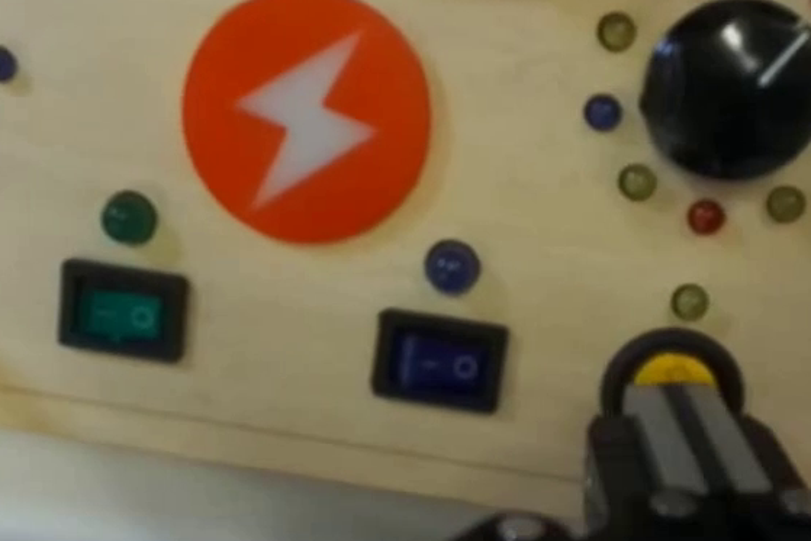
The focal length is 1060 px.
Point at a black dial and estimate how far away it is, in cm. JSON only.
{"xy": [739, 76], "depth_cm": 15.2}
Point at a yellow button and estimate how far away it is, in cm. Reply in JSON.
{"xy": [675, 366], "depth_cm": 17.0}
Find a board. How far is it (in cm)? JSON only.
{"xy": [113, 18], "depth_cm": 16.7}
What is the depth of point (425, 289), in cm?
17.3
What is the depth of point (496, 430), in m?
0.177
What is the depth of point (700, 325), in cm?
16.9
